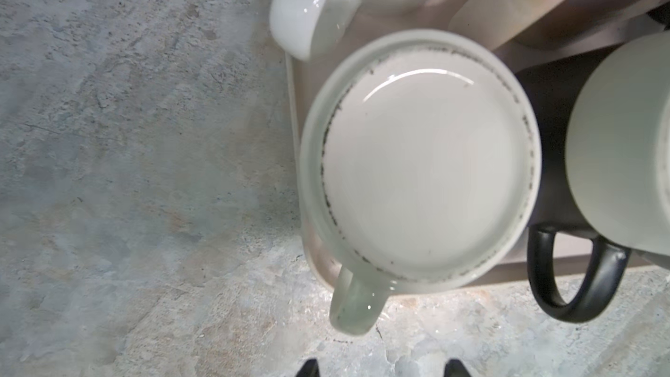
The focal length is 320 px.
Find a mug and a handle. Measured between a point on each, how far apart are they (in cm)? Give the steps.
Mug: at (420, 148), depth ≈ 10.5 cm
Handle: at (313, 6), depth ≈ 10.3 cm
Gap in the image plane ≈ 5.5 cm
Depth gap = 10.5 - 10.3 = 0.2 cm
Total distance = sqrt(gap in the image plane^2 + depth gap^2) = sqrt(5.5^2 + 0.2^2) = 5.5 cm
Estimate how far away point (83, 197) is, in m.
0.170
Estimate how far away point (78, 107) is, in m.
0.165
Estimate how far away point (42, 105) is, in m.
0.163
